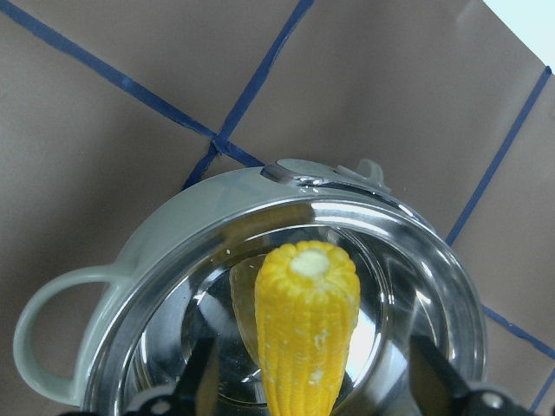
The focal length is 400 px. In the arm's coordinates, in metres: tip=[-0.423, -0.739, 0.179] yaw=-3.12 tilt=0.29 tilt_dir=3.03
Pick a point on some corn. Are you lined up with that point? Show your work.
Corn: pixel (307, 286)
Where the gripper would land: (261, 284)
Gap right in the picture ≈ 0.024 m
Gap up in the picture ≈ 0.002 m
Picture right, in the arm's axes = (cos(yaw), sin(yaw)) = (cos(-3.12), sin(-3.12)) = (-1.000, -0.022)
Picture up, in the arm's axes = (-sin(yaw), cos(yaw)) = (0.022, -1.000)
Move = gap right × picture right + gap up × picture up = 0.024 × (-1.000, -0.022) + 0.002 × (0.022, -1.000) = (-0.024, -0.003) m
Target = tip + move = (-0.423, -0.739) + (-0.024, -0.003) = (-0.447, -0.742) m
Distance to move = √((-0.024)² + (-0.003)²) = 0.024 m
Lined up (within 0.02 m)? 0.024 ≥ 0.02, so no
